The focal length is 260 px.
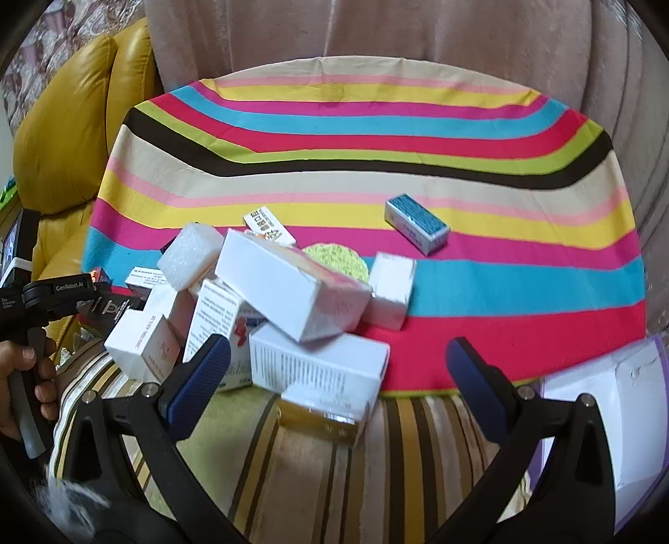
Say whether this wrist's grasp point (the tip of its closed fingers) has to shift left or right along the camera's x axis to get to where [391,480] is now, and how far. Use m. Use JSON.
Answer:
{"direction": "right", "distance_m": 0.027}

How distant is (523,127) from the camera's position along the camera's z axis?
39.6 centimetres

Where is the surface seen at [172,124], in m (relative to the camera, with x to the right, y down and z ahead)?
(-0.303, -0.253, 0.349)

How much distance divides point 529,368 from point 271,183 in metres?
0.39

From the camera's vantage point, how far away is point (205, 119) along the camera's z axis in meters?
0.42

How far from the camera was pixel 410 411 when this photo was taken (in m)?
0.15

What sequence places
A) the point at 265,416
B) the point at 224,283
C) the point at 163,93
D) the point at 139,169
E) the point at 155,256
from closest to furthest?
the point at 265,416 → the point at 224,283 → the point at 155,256 → the point at 139,169 → the point at 163,93

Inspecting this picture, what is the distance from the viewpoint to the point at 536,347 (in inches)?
6.85

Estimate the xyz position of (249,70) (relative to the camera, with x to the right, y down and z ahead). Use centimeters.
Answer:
(-21.7, -47.1, 47.2)

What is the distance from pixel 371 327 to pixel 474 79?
0.62m

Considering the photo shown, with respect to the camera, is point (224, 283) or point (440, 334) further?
point (440, 334)

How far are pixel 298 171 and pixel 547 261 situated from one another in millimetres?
371

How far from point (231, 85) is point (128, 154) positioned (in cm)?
34.4

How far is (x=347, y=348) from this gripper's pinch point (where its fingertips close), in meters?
0.03

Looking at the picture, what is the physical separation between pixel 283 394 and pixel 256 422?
0.096 ft

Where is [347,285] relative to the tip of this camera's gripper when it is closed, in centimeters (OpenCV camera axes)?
(0.4, -2.4, 2.4)

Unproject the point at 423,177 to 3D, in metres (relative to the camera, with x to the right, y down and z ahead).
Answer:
(0.125, -0.127, 0.352)

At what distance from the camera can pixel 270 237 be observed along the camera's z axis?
25.4 centimetres

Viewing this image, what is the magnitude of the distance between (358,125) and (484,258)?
1.248 ft

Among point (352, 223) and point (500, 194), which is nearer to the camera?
point (352, 223)

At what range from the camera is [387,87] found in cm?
47.4

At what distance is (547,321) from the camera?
0.19m

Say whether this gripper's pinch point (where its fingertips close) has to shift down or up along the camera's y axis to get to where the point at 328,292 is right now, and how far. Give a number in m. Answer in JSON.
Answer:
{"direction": "up", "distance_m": 0.021}

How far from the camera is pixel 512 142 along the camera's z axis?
401mm

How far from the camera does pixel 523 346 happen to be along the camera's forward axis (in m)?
0.18

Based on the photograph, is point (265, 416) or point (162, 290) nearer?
point (265, 416)

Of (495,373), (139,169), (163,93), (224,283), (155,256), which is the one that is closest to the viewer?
(495,373)
